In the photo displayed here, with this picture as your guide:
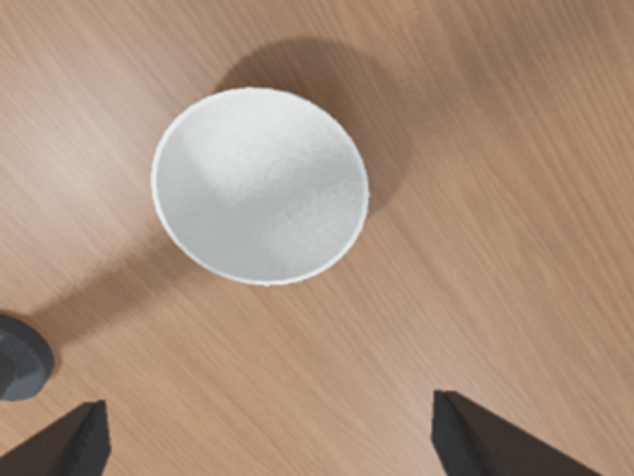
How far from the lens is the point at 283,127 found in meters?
0.347

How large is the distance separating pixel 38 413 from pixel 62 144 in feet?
0.986

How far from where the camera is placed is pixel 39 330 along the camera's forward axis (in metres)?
0.460

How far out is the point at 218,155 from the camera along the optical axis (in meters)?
0.359

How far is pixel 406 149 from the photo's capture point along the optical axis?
0.356 metres

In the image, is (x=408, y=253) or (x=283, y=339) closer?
(x=408, y=253)

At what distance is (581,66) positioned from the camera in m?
0.324

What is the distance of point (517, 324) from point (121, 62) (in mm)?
344

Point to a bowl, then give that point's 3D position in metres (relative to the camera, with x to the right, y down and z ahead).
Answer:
[259, 186], at (-0.041, -0.036, 0.371)

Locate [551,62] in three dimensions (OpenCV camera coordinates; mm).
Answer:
(138, -104, 323)

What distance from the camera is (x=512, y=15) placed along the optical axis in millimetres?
310

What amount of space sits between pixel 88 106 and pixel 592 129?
327mm

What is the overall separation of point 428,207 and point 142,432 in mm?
356

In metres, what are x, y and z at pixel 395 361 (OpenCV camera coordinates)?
(0.063, 0.101, 0.454)

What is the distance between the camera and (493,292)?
1.353 ft

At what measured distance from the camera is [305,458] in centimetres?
52.5
